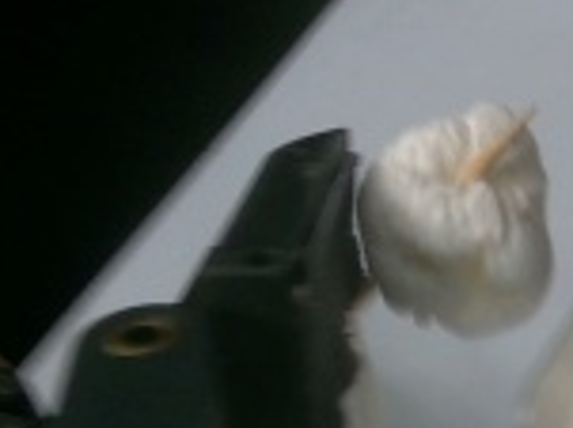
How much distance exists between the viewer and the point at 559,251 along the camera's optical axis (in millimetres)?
284

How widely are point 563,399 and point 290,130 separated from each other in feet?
0.892

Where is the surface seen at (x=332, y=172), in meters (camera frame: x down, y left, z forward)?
(-0.005, -0.006, 0.097)

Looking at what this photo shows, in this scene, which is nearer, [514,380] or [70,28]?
[514,380]

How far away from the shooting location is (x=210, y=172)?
0.515 m

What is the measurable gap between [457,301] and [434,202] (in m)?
0.012

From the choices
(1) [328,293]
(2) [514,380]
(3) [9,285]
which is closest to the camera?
(1) [328,293]

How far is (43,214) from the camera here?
3.356 ft

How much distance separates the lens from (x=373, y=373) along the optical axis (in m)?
0.317

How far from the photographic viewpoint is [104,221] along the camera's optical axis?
41.31 inches

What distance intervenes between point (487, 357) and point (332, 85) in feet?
0.757

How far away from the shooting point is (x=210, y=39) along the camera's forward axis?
1.014 m

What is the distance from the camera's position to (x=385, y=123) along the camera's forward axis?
41.0 centimetres

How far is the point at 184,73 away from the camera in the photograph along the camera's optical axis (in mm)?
1016

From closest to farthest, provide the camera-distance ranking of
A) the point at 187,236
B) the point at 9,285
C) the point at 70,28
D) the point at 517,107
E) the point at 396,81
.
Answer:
1. the point at 517,107
2. the point at 396,81
3. the point at 187,236
4. the point at 70,28
5. the point at 9,285

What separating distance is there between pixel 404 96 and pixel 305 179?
0.326m

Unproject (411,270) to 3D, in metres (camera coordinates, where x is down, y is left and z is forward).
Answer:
(0.007, -0.015, 0.099)

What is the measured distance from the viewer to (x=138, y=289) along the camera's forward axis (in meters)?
0.492

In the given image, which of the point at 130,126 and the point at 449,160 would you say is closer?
the point at 449,160

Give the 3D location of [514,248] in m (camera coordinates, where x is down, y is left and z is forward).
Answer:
(0.004, -0.027, 0.095)

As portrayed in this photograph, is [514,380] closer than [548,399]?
No

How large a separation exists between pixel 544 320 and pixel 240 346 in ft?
0.706
